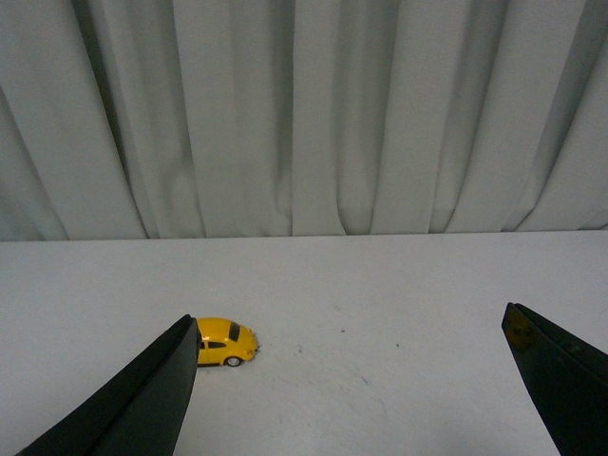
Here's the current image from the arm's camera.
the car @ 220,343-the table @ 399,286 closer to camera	the car
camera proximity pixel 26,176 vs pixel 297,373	pixel 297,373
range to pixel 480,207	544 millimetres
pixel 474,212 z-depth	548 millimetres
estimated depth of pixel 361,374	386 millimetres
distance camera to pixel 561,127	495 millimetres
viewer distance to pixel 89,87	437 millimetres
